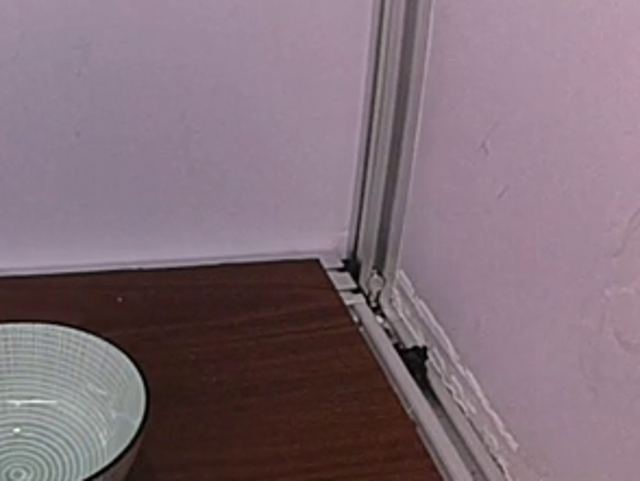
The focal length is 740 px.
how far is it the surface at (164, 70) to the surface at (234, 157)
Give it in centimetres.
Answer: 7.8 cm
checking depth order, the surface at (207, 75) or the surface at (551, 399) nearer the camera?
Answer: the surface at (551, 399)
I want to know how far the surface at (551, 342) is from the surface at (207, 75). Give it in centimetres.
Answer: 26.7 cm
Between the surface at (268, 236) and the surface at (551, 399), what's the distance in centimetres?
Answer: 24.2 cm
depth check: the surface at (268, 236) beyond the surface at (471, 83)?
Answer: yes
Compute the depth of the surface at (551, 342) in camera coordinates. Give it in centimetres.
Answer: 36.8 cm
What's the depth of the surface at (164, 70) in this frame in centimetres?
Answer: 45.5 cm
